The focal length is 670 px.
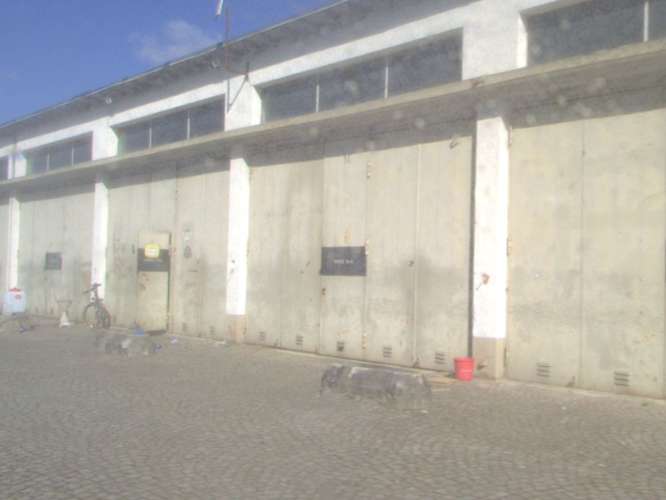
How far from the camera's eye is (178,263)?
15340mm

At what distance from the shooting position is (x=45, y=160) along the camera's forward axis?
21.5 m

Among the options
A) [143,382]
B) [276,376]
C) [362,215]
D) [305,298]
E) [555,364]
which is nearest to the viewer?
[555,364]

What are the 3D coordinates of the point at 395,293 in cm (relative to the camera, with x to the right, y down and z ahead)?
(98, 65, 1043)

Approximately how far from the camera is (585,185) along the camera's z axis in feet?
26.5

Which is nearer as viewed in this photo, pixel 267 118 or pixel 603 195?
pixel 603 195

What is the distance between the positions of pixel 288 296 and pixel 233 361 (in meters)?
1.59

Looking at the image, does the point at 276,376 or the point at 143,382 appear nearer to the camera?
the point at 143,382

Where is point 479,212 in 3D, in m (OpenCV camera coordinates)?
(2.04, -0.50, 9.14)

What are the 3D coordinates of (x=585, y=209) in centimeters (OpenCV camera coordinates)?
(314, -48, 805)

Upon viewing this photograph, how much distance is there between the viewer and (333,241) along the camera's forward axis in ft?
37.9

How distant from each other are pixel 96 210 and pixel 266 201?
692 centimetres

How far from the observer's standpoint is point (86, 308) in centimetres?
1612

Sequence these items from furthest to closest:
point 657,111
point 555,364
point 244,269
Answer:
point 244,269 → point 555,364 → point 657,111

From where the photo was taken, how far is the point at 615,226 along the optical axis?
7749 millimetres

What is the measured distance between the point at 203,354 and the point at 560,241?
21.6ft

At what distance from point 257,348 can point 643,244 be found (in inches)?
293

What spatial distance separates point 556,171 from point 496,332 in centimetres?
221

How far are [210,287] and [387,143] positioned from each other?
546cm

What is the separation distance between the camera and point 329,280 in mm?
11589

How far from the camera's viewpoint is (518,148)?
8.84 m

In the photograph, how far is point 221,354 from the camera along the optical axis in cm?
1211

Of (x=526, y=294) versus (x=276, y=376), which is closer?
(x=526, y=294)
